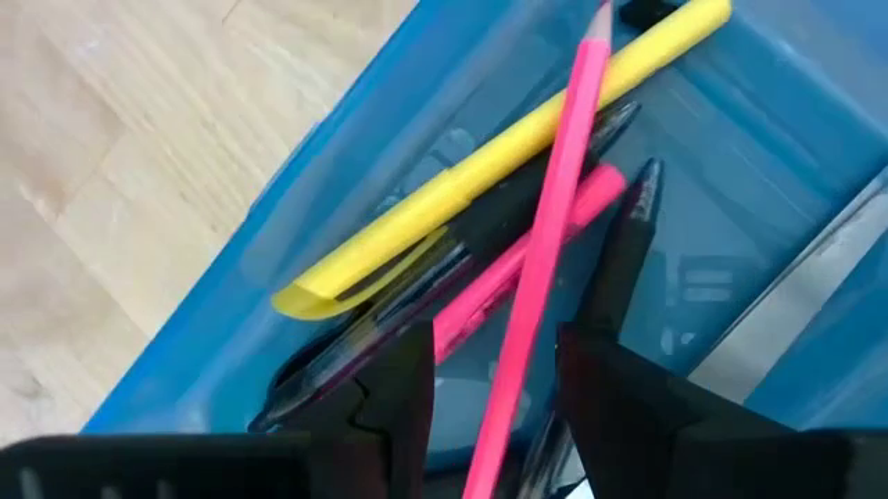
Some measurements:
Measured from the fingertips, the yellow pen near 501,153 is 4.4 cm away.
